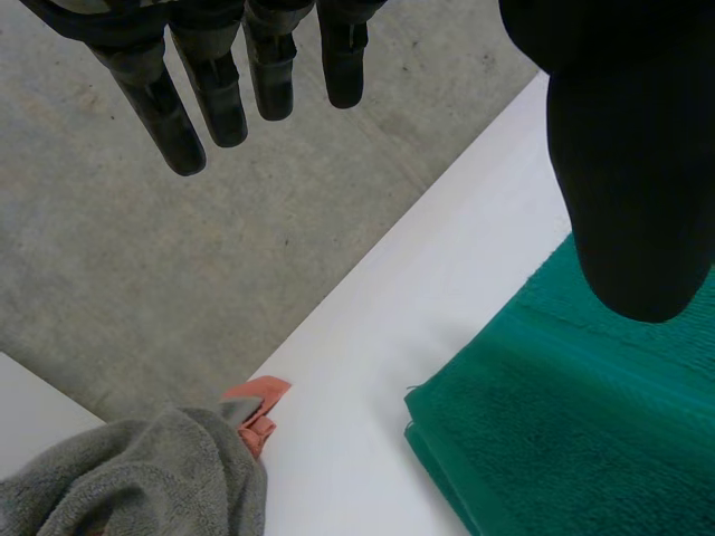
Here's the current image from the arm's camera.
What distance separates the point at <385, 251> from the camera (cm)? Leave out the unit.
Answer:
60.4
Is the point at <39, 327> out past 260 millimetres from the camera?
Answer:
yes
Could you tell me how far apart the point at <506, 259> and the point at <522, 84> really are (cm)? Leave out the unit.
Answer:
47.6
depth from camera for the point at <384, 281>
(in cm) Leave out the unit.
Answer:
51.9
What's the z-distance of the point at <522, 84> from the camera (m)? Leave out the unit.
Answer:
0.697
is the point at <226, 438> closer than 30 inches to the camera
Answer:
yes
